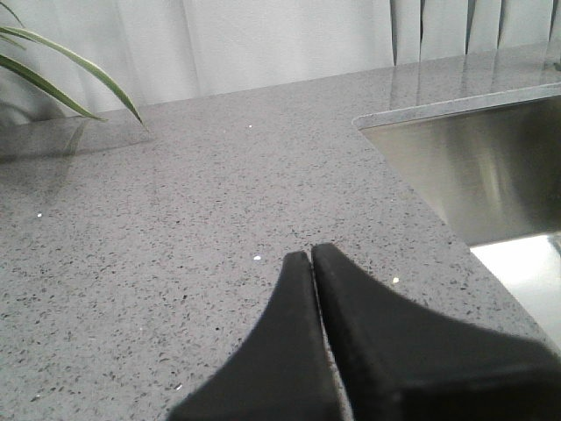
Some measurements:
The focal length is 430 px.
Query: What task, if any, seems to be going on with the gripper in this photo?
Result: none clear; it's holding nothing visible
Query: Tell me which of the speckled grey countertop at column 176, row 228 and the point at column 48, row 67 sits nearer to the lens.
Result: The speckled grey countertop at column 176, row 228.
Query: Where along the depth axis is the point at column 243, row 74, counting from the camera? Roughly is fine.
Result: 60 cm.
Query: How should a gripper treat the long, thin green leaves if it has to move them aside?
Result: gently, without bending or tearing
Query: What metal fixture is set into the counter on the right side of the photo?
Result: sink
